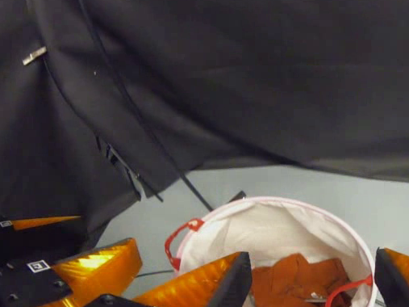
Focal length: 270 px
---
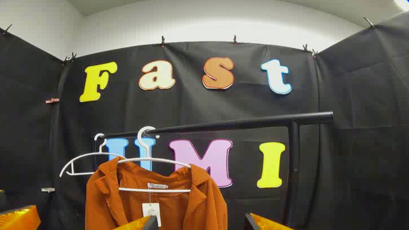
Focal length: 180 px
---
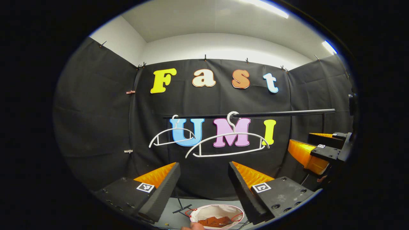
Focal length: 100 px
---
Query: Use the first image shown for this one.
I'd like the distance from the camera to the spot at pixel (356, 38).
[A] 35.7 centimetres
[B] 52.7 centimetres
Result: [B] 52.7 centimetres
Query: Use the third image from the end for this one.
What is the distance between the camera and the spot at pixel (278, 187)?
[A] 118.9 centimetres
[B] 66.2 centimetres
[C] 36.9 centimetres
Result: [A] 118.9 centimetres
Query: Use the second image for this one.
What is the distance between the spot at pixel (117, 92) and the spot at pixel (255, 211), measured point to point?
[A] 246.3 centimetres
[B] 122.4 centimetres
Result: [B] 122.4 centimetres
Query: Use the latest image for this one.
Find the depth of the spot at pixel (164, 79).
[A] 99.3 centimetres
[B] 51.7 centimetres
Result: [A] 99.3 centimetres
